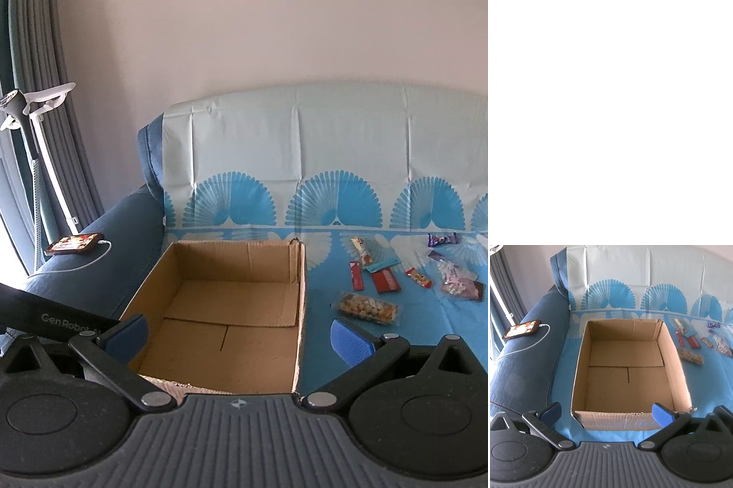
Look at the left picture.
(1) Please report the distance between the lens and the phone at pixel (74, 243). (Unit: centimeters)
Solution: Approx. 58.1 centimeters
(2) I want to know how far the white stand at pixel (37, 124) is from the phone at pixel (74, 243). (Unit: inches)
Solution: Approx. 20.1 inches
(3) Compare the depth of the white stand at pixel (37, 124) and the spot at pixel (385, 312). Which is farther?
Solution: The white stand at pixel (37, 124)
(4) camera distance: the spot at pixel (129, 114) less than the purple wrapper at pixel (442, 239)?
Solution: Nope
